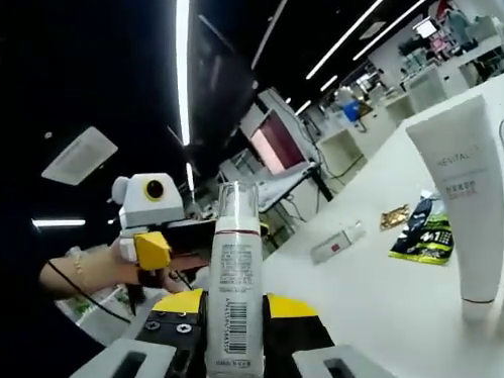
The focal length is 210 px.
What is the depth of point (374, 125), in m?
2.249
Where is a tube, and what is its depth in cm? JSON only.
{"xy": [233, 353], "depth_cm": 7.8}
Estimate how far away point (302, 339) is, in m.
0.066
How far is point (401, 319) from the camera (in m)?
0.154
